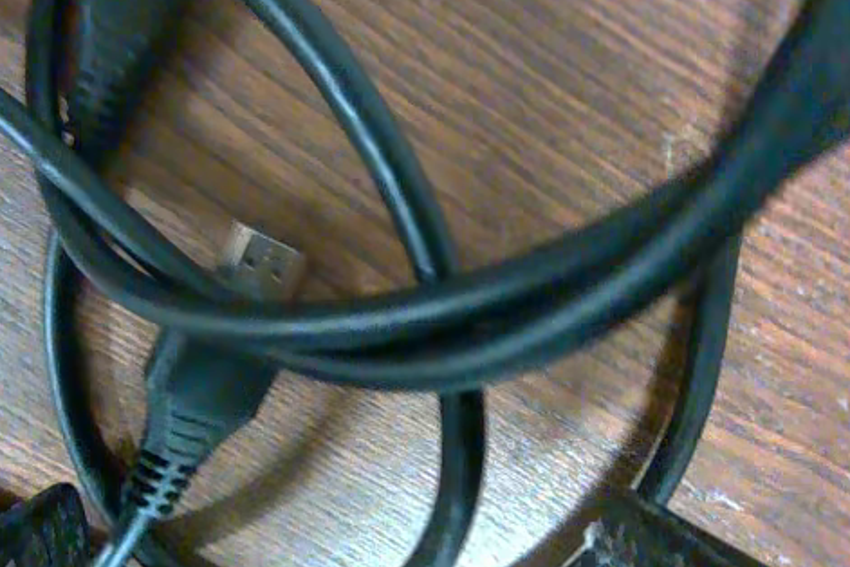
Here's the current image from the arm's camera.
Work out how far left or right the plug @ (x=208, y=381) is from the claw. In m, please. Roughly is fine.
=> left by 0.02 m
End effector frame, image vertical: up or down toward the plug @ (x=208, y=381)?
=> up
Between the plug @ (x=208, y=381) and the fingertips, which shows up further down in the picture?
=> the fingertips
